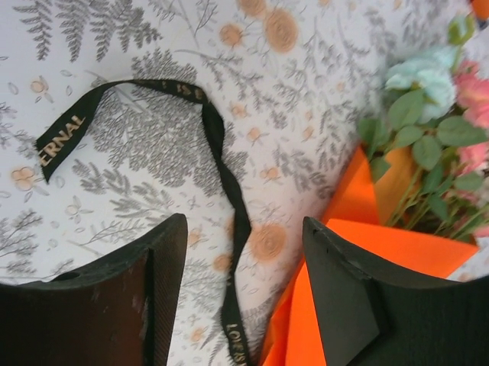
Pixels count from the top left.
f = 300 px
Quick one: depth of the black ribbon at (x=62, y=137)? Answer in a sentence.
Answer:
The black ribbon at (x=62, y=137) sits 8.7 inches from the camera.
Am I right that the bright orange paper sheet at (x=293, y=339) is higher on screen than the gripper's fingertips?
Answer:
No.
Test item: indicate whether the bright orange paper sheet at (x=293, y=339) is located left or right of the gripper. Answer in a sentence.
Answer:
The side of the gripper that the bright orange paper sheet at (x=293, y=339) is on is the right.
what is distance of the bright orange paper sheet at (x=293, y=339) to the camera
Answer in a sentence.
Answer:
The bright orange paper sheet at (x=293, y=339) is at a depth of 12.3 inches.
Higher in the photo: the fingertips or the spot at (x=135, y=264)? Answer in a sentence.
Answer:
In the photo, the fingertips appear higher than the spot at (x=135, y=264).
